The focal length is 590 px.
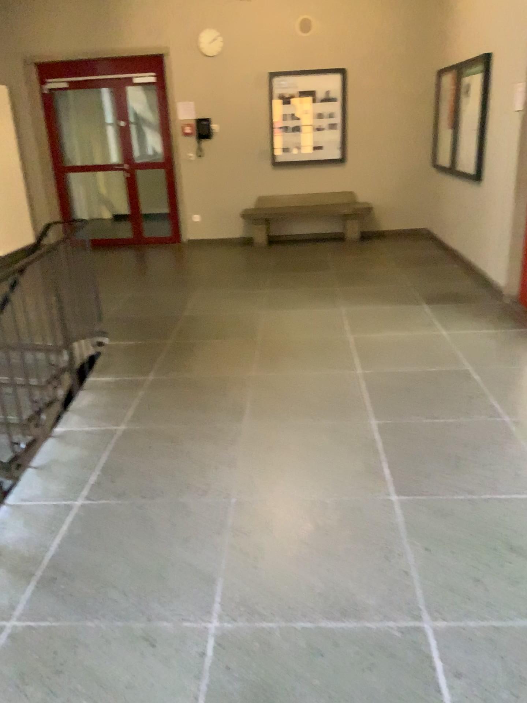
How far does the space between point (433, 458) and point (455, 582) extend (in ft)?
2.61

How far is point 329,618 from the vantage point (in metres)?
1.91

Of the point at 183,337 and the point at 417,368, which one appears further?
the point at 183,337

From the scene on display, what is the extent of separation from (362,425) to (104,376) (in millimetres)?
1773

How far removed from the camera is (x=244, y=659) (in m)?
1.78

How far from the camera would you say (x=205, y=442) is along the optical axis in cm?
302

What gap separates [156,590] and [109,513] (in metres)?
0.54

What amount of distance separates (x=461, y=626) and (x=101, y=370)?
2818mm

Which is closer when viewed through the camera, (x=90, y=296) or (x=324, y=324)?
(x=90, y=296)

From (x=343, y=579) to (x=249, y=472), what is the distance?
0.79 meters

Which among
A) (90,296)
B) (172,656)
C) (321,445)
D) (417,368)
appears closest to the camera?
(172,656)

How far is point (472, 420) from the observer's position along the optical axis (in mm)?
3080

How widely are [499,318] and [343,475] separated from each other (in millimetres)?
2472

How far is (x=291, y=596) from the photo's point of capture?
6.60ft

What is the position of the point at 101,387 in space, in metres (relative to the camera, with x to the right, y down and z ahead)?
(-1.02, 0.27, 3.73)

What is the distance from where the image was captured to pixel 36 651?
1845 millimetres

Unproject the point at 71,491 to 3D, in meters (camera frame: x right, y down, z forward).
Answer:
(-0.87, 0.67, 2.66)

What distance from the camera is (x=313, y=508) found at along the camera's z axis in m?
2.47

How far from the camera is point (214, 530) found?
7.77ft

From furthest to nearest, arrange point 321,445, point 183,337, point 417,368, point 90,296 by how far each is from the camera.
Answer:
1. point 183,337
2. point 90,296
3. point 417,368
4. point 321,445

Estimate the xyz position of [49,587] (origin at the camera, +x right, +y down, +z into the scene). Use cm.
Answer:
(-76, 87, 210)

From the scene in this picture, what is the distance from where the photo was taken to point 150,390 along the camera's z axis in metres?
3.64
